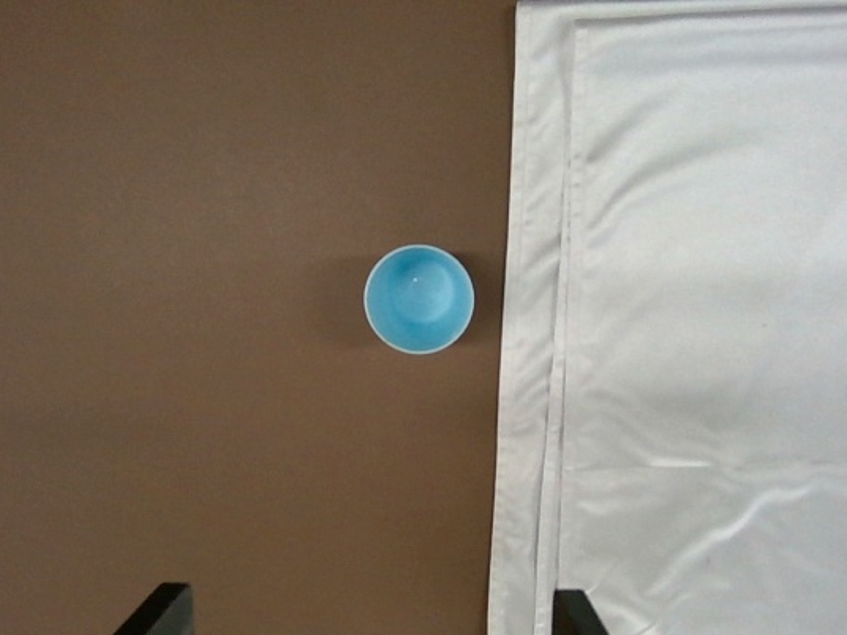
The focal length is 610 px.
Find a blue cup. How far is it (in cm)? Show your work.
Position in the image: (419, 293)
Edges: (418, 245), (418, 353)
Apparent size = 353 − 245 = 108 px
True size ≈ 8.2 cm
Distance = focal length × true size / apparent size = 610 × 8.2 / 108 = 46.3 cm
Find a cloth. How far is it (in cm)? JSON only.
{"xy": [703, 465], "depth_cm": 52.6}
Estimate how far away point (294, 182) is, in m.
0.496
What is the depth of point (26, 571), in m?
0.584
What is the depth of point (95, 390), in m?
0.542
